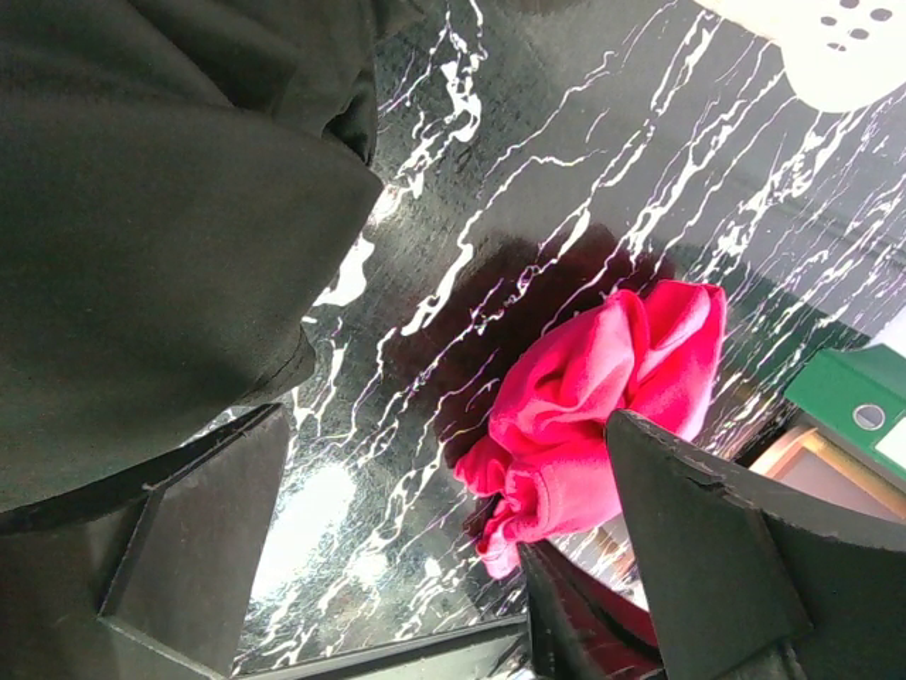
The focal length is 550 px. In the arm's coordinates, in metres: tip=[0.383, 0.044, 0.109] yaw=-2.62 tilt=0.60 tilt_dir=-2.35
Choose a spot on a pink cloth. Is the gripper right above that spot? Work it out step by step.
Pink cloth: pixel (640, 354)
Spot straight below the gripper: (309, 254)
Offset right in the image: about 0.159 m
Offset up in the image: about -0.091 m
Image right, in the arm's axes = (cos(yaw), sin(yaw)) = (cos(-2.62), sin(-2.62)) = (-0.867, -0.498)
Image up, in the arm's axes = (-sin(yaw), cos(yaw)) = (0.498, -0.867)
Move = offset right * image right + offset up * image up = 0.159 * (-0.867, -0.498) + (-0.091) * (0.498, -0.867) = (-0.183, 0.000) m
New position = tip + move = (0.383, 0.044) + (-0.183, 0.000) = (0.200, 0.044) m
Distance to move = sqrt((-0.183)^2 + 0.000^2) = 0.183 m
Lined up (within 0.02 m)? 0.183 >= 0.02, so no
